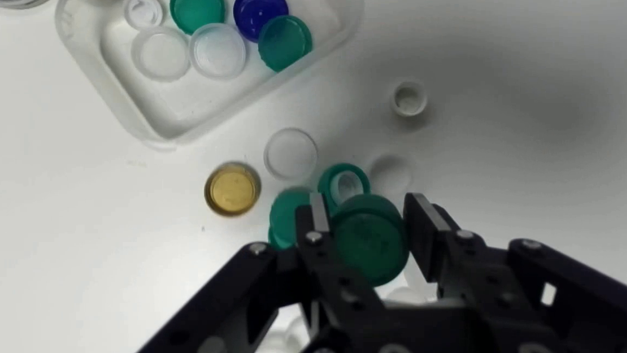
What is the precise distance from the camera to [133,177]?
276 mm

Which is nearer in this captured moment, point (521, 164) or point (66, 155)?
point (66, 155)

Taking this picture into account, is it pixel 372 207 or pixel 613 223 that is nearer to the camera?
pixel 372 207

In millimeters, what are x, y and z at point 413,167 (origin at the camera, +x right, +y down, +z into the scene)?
(80, -7, 304)

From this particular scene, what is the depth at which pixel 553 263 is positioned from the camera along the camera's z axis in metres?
0.115

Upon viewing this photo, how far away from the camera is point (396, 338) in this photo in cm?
7.8

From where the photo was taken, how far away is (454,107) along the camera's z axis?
0.309 meters

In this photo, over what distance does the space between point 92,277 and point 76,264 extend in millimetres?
15

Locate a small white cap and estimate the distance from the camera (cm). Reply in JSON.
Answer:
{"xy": [409, 98], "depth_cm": 30.3}

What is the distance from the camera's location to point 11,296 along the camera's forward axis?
0.867ft

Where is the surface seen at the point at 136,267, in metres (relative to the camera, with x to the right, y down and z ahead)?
(-0.134, 0.069, 0.276)

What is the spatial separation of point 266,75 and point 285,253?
0.638 ft

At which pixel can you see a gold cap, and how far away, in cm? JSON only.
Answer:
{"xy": [232, 190], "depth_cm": 28.1}

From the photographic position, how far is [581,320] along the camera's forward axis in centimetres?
10.5

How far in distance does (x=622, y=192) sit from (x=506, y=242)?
0.367 feet

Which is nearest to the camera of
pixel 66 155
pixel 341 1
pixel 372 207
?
pixel 372 207

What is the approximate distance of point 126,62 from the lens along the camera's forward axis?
276 mm

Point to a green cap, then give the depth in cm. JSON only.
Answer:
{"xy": [370, 241], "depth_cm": 15.8}

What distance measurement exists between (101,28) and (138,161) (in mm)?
104

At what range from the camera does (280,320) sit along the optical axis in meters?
0.289
